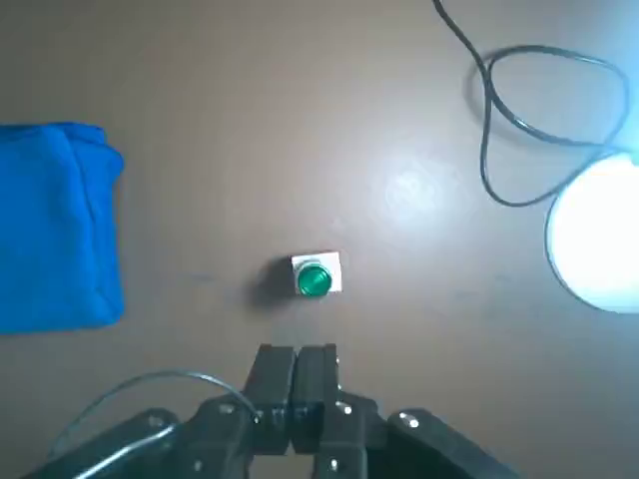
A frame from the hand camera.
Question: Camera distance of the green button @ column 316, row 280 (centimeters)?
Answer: 27 centimeters

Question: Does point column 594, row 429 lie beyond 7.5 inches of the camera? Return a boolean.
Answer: True

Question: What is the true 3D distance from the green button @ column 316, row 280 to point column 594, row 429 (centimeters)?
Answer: 31 centimeters

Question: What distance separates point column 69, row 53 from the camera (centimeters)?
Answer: 33 centimeters

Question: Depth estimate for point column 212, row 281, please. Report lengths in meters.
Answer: 0.35 meters

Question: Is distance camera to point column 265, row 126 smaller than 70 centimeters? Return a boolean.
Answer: True

